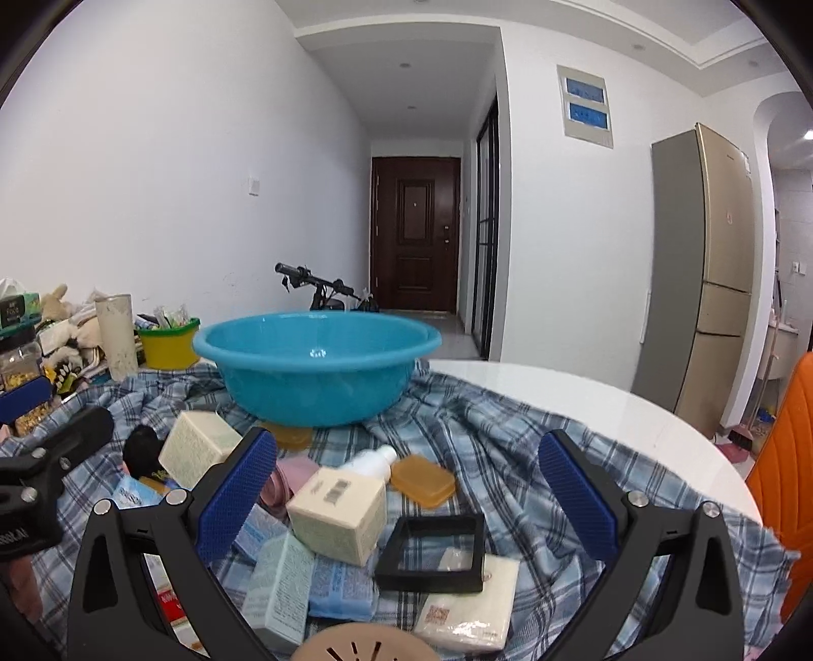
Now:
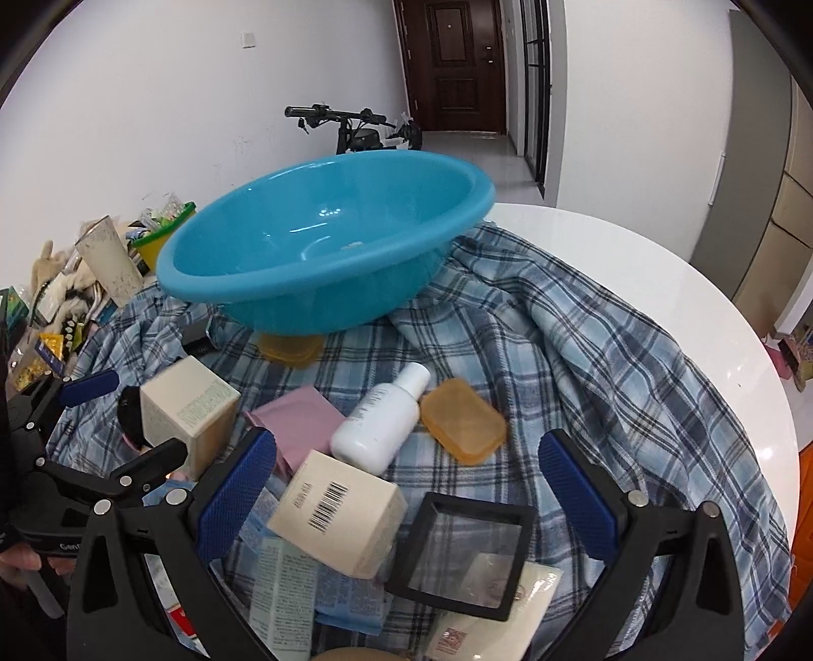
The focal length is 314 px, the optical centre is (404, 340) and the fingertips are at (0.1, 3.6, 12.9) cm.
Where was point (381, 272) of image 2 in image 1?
[360, 378]
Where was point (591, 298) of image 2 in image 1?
[514, 408]
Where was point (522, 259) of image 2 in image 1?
[460, 389]
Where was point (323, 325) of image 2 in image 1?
[314, 418]
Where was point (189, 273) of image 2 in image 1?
[219, 347]
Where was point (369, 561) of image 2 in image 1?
[360, 548]
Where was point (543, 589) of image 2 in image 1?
[507, 571]
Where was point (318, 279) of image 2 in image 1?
[317, 367]
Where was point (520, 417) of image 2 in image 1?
[465, 475]
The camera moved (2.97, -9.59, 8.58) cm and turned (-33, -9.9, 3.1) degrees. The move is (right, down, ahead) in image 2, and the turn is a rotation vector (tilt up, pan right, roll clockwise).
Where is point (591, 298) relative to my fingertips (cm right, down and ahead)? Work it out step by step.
Match in image 1: (514, 408)
Lens distortion: too large to triangulate
Depth by eye ≈ 24.9 cm
Right of the camera ≈ 17.1 cm
Down from the camera ≈ -3.8 cm
Offset = (right, down, depth) − fingertips = (17.1, -3.8, 24.9) − (0.1, 3.6, 12.9) = (17.0, -7.4, 12.0) cm
If I closed now, would that point be between the fingertips? no
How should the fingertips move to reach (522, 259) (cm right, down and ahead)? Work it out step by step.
Match in image 1: (460, 389)
Lens distortion: too large to triangulate
Depth by eye ≈ 28.9 cm
Right of the camera ≈ 11.7 cm
Down from the camera ≈ -8.1 cm
Offset = (right, down, depth) − fingertips = (11.7, -8.1, 28.9) − (0.1, 3.6, 12.9) = (11.6, -11.7, 16.0) cm
If I closed now, would that point be between the fingertips? no
